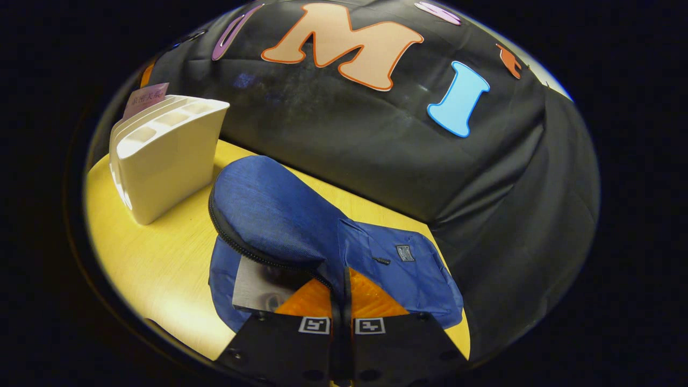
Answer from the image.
- Which one is more distant from the lens: the black cloth wall at <376, 134> or the point at <414, 249>?
- the black cloth wall at <376, 134>
- What is the depth value of the point at <323, 324>?
- 6 cm
- Looking at this photo, is the point at <389, 234> or the point at <465, 202> farther from where the picture was taken?
- the point at <465, 202>
- How far does the point at <323, 324> sit from the black cloth wall at <376, 134>?
- 44 cm
- How far is the point at <359, 242> from where the picture was taken?
- 27 cm
- From the camera, how far is the point at <230, 127>?
- 39 cm
